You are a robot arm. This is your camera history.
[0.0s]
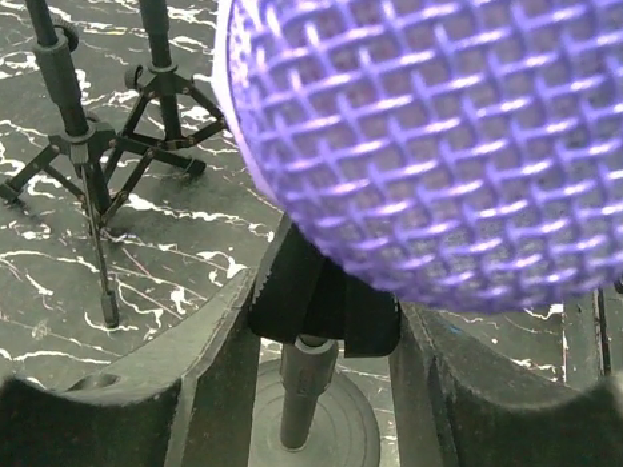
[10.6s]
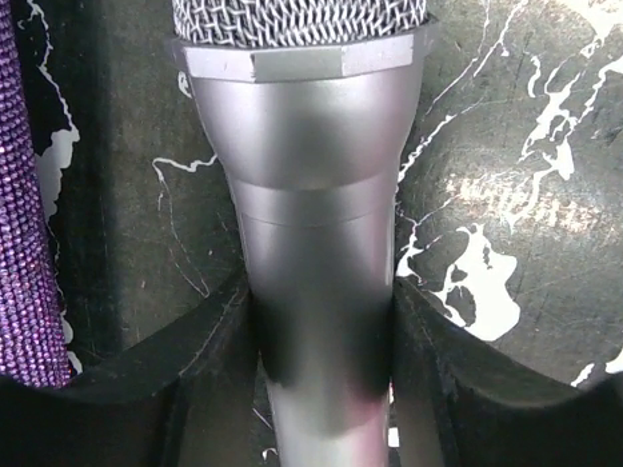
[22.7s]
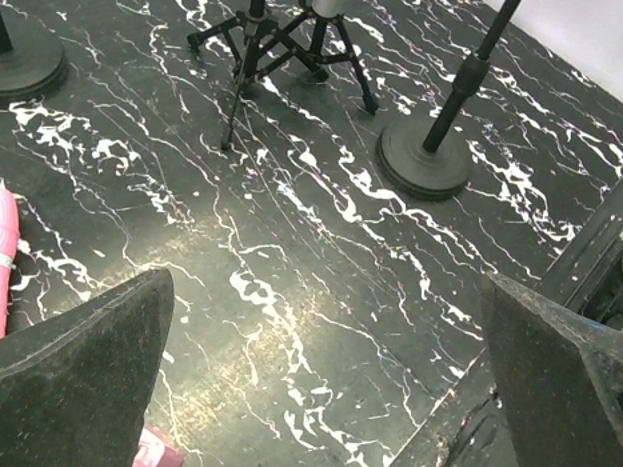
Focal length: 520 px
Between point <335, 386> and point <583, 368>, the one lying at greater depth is point <335, 386>.
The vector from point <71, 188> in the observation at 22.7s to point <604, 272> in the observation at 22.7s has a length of 545 mm.
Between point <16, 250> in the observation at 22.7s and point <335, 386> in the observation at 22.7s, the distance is 289 mm.
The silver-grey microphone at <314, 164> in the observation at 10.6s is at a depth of 90 mm.
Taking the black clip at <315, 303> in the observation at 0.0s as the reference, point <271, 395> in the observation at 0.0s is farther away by 229 mm.
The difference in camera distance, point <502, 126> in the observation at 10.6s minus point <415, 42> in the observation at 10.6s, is 44 mm.
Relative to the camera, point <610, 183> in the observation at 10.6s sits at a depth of 132 mm.
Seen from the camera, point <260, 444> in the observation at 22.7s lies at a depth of 400 mm.
